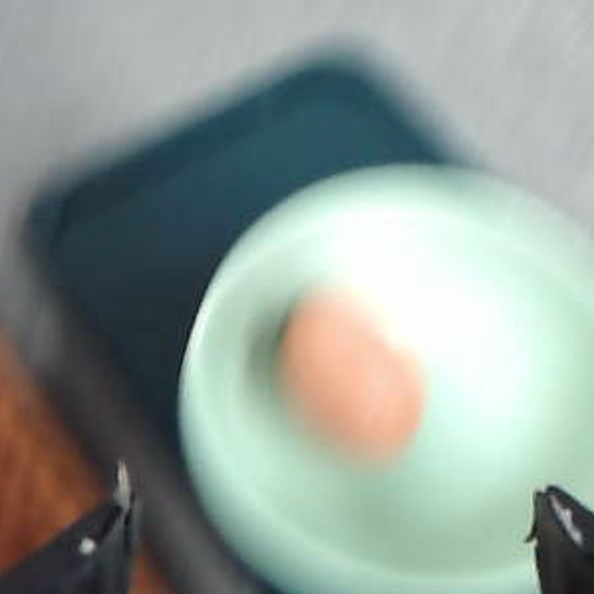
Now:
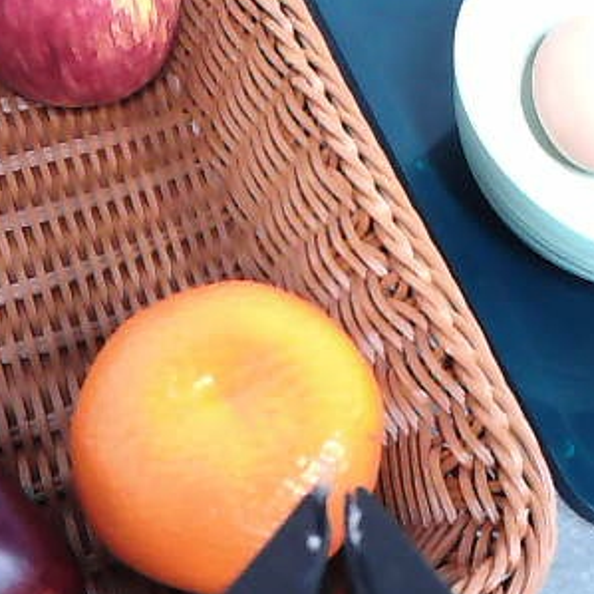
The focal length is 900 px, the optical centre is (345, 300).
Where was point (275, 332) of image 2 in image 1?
out of view
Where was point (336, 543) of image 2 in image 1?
on the gripper
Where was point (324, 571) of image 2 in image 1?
on the gripper
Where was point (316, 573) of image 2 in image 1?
on the gripper
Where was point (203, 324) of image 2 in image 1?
out of view
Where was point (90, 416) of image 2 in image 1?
out of view
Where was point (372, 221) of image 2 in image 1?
out of view
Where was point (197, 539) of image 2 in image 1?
out of view
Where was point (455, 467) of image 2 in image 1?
out of view
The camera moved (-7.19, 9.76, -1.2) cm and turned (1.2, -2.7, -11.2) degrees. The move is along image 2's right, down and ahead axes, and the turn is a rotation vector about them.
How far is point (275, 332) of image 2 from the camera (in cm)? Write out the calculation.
Match in image 1: out of view, so can't triangulate
Estimated depth ≈ 21.5 cm
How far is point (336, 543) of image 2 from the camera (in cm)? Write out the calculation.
Match in image 1: it moves with the camera, so can't triangulate
Estimated depth ≈ 11.2 cm
